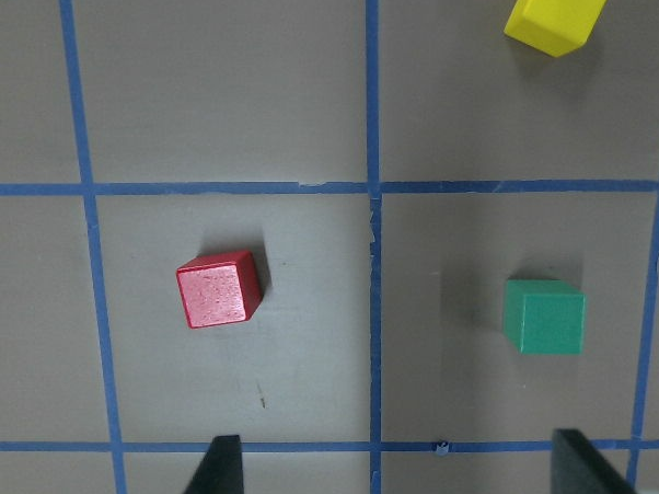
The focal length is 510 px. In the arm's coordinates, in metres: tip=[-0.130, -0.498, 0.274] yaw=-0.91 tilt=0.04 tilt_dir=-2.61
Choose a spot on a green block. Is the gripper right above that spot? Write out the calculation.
Green block: at (543, 309)
Spot straight below the gripper: (371, 277)
Offset right in the picture ≈ 0.131 m
Offset up in the picture ≈ -0.020 m
Picture right, in the arm's axes = (cos(yaw), sin(yaw)) = (cos(-0.91), sin(-0.91)) = (0.614, -0.790)
Picture up, in the arm's axes = (-sin(yaw), cos(yaw)) = (0.790, 0.614)
Move = offset right · picture right + offset up · picture up = 0.131 · (0.614, -0.790) + (-0.020) · (0.790, 0.614) = (0.065, -0.116) m
Target = tip + move = (-0.130, -0.498) + (0.065, -0.116) = (-0.065, -0.614) m
Length of the move = √(0.065² + (-0.116)²) = 0.133 m
Lined up (within 0.02 m)? 0.133 ≥ 0.02, so no
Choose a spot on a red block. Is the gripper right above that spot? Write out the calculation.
Red block: at (220, 289)
Spot straight below the gripper: (371, 277)
Offset right in the picture ≈ -0.117 m
Offset up in the picture ≈ 0.002 m
Picture right, in the arm's axes = (cos(yaw), sin(yaw)) = (cos(-0.91), sin(-0.91)) = (0.614, -0.790)
Picture up, in the arm's axes = (-sin(yaw), cos(yaw)) = (0.790, 0.614)
Move = offset right · picture right + offset up · picture up = -0.117 · (0.614, -0.790) + 0.002 · (0.790, 0.614) = (-0.070, 0.094) m
Target = tip + move = (-0.130, -0.498) + (-0.070, 0.094) = (-0.200, -0.404) m
Length of the move = √((-0.070)² + 0.094²) = 0.117 m
Lined up (within 0.02 m)? 0.117 ≥ 0.02, so no
